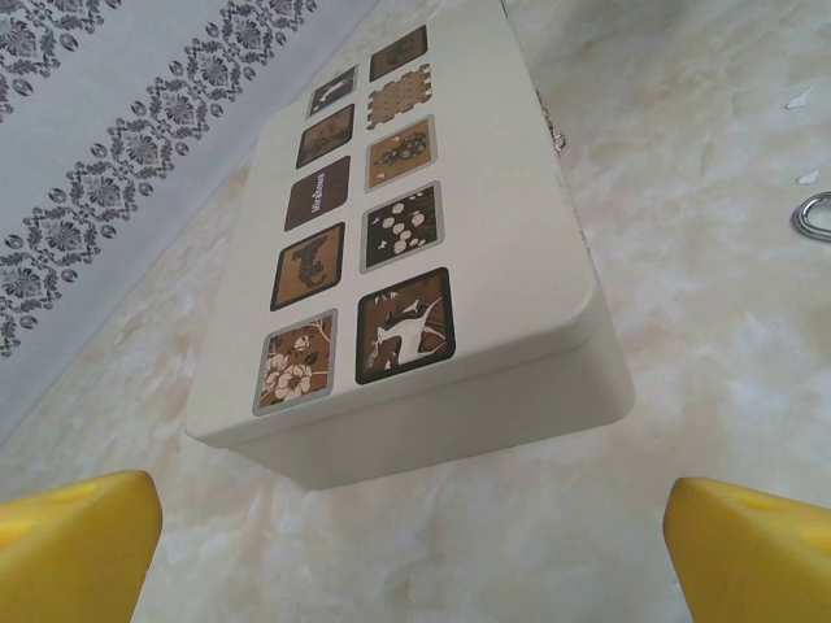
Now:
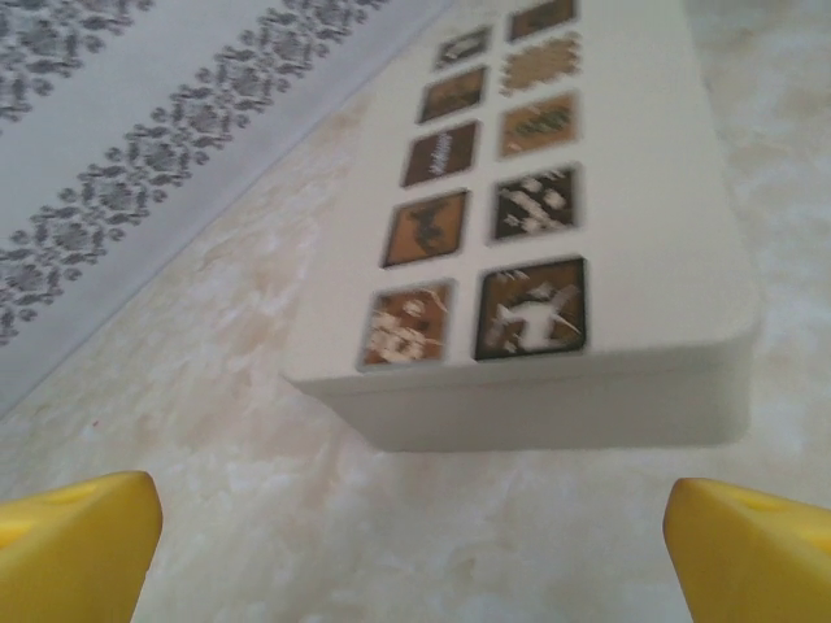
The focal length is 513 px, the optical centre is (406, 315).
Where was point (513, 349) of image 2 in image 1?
[391, 367]
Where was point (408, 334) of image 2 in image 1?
[298, 370]
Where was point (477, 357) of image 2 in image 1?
[359, 380]
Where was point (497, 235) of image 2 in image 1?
[371, 261]
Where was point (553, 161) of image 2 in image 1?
[415, 184]
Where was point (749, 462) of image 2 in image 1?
[640, 433]
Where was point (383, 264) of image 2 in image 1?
[274, 306]
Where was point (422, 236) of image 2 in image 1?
[306, 274]
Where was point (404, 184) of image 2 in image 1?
[288, 228]
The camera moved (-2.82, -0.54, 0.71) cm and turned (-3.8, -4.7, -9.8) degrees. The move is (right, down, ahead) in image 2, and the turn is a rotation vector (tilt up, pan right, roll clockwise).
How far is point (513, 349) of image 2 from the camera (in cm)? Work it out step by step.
In image 1: (391, 367)
Lens distortion: small
With the camera's turn undone = (391, 367) rotated by (3.8, 4.7, 9.8) degrees = (427, 333)
Parallax in x = 427 - 513 = -86 px
Pixels from centre = 427 - 406 = 21 px
Depth = (focal length * move right - pixels from centre * move ahead) / parallax = (513 * (-2.82) - 21 * 0.71) / (-86) = (-1446.66 - 14.91) / (-86) = -1461.57 / (-86) = 17.0 cm
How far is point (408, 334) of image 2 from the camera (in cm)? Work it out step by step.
In image 1: (298, 370)
Lens distortion: small
With the camera's turn undone = (298, 370) rotated by (3.8, 4.7, 9.8) degrees = (337, 320)
Parallax in x = 337 - 408 = -71 px
Pixels from centre = 337 - 406 = -69 px
Depth = (focal length * move right - pixels from centre * move ahead) / parallax = (513 * (-2.82) - (-69) * 0.71) / (-71) = (-1446.66 - (-48.99)) / (-71) = -1397.67 / (-71) = 19.7 cm
